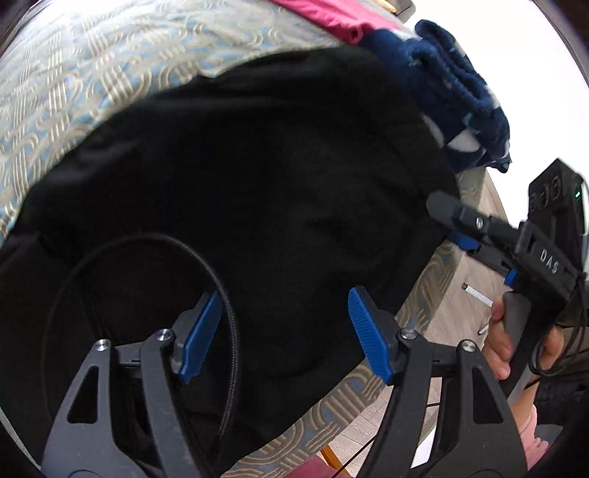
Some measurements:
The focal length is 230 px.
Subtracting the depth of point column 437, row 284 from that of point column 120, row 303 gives -7.8 centimetres.
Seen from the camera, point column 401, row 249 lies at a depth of 15.5 centimetres.
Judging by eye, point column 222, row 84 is 12.8 centimetres from the camera.
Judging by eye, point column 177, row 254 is 11.1 centimetres from the camera.
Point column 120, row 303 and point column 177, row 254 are 4.5 centimetres apart.
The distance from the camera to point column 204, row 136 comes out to 12.3 centimetres.
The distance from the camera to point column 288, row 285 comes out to 12.5 centimetres.
